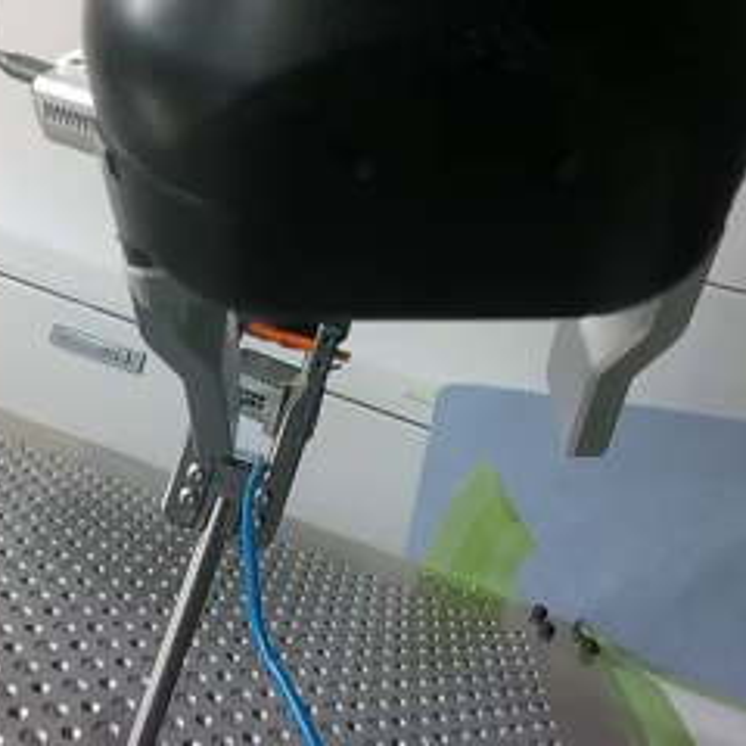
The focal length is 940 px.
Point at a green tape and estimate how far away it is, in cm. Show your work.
Position in the image: (480, 548)
Edges: (447, 511), (531, 553)
Apparent span = √((531 − 447)² + (553 − 511)²) = 94 px
Physical span ≈ 6.7 cm
Depth = focal length × physical span / apparent span = 940 × 6.7 / 94 = 67.0 cm
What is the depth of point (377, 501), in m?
1.047
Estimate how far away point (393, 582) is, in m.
0.614
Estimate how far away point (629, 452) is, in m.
1.043
